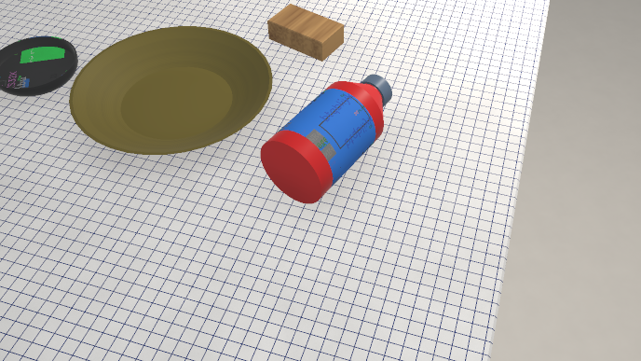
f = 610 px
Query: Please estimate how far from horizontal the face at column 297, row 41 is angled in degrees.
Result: 90 deg
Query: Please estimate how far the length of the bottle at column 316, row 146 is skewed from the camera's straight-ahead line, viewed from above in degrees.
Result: 38 deg
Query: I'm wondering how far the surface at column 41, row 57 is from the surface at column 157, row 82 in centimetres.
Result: 13.5 cm
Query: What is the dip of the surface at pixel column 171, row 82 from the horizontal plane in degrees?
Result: 0 deg
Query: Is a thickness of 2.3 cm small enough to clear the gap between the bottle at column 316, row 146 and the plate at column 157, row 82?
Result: yes
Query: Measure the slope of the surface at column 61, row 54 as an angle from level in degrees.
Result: 1 deg
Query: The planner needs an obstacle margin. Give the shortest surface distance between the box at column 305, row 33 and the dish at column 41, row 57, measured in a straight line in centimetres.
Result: 19.6 cm
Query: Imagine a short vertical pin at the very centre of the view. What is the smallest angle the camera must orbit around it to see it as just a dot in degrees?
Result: 42 deg
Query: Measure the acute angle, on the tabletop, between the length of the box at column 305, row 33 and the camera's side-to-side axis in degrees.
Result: 35 deg
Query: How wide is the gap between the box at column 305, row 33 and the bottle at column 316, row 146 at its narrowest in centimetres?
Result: 8.3 cm
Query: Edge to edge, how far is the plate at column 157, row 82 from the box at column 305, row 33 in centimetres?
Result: 4.0 cm
